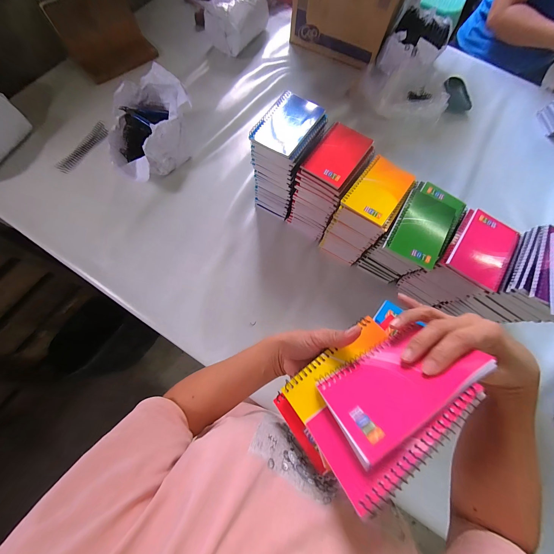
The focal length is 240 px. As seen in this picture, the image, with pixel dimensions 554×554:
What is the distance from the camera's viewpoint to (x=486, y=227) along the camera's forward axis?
0.416 metres

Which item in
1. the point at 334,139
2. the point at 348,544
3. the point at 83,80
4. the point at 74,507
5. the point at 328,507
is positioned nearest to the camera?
the point at 74,507

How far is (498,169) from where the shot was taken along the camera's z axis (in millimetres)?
657

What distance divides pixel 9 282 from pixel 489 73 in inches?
67.92

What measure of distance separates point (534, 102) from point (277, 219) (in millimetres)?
874

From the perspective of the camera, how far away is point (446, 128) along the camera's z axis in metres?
0.705

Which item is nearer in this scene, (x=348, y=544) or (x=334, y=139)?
(x=348, y=544)

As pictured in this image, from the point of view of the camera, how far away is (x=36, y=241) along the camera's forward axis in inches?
21.19

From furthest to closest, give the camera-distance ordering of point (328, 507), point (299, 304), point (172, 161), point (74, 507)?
point (172, 161)
point (299, 304)
point (328, 507)
point (74, 507)

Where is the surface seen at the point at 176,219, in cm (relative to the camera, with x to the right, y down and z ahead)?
(-24.4, -14.0, 58.4)

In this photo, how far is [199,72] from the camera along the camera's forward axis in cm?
68.7

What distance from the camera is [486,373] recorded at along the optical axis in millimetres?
190

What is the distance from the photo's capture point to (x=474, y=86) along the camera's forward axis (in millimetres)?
738

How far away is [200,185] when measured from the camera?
23.89 inches

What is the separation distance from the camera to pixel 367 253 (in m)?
0.512

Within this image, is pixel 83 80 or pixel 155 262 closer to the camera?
pixel 155 262

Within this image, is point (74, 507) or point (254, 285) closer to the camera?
point (74, 507)

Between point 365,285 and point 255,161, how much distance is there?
14.11 inches

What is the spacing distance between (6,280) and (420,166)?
4.581ft

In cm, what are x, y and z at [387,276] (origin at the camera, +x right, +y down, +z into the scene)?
(25.1, 0.0, 54.6)

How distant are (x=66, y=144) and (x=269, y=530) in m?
0.924

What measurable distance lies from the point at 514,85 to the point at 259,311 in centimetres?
102.9

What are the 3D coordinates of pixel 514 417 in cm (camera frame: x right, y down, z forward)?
(24.4, 14.4, 24.7)
